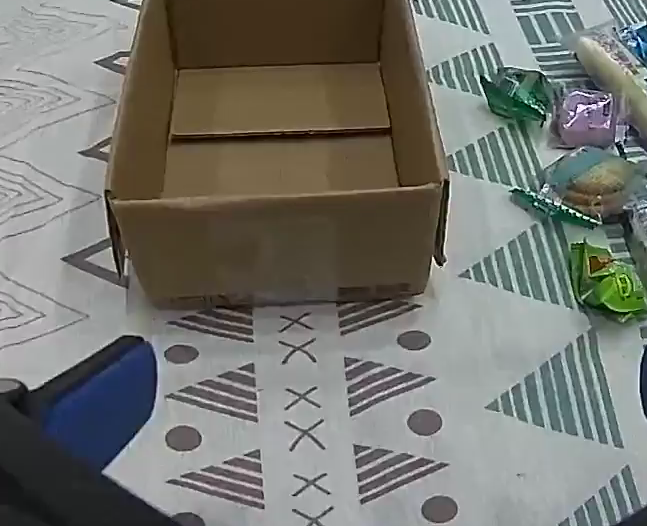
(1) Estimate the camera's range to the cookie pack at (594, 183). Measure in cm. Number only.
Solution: 41.8
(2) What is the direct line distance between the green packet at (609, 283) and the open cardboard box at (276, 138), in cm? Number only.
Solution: 21.8
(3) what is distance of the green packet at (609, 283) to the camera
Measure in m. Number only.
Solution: 0.386
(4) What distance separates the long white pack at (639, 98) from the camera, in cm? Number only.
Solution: 46.6
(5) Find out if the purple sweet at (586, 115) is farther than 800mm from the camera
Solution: No
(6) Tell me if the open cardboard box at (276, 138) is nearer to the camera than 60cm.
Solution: Yes
